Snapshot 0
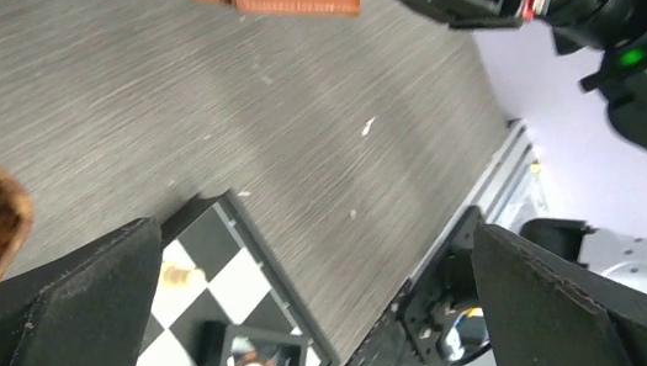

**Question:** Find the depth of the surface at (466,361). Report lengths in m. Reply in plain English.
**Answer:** I'd say 0.585 m.

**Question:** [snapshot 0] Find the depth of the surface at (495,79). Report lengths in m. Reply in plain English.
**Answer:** Its depth is about 0.759 m.

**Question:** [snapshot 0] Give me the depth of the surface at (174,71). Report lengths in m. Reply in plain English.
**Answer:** That's 0.366 m.

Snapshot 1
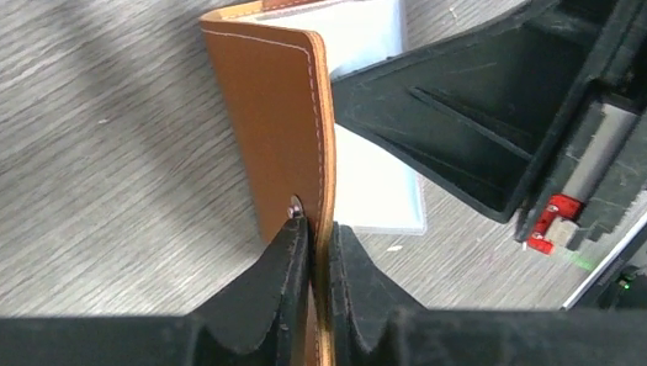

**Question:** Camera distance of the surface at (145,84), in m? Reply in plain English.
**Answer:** Around 0.173 m.

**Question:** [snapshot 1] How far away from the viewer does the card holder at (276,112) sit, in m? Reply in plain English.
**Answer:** Its depth is about 0.144 m.

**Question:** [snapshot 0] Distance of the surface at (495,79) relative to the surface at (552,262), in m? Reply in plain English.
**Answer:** ~0.702 m

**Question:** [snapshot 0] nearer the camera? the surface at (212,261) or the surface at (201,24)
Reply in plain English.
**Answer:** The surface at (212,261), I think.

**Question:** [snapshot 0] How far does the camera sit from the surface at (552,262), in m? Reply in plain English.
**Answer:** It's roughly 0.106 m from the lens.

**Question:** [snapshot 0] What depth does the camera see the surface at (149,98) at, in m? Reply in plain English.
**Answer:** It's 0.350 m away.

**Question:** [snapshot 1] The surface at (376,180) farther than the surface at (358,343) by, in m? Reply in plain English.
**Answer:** That's about 0.152 m.

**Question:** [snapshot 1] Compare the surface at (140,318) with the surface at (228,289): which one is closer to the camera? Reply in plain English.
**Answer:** The surface at (140,318) is closer.

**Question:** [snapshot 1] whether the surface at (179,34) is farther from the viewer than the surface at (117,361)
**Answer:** yes

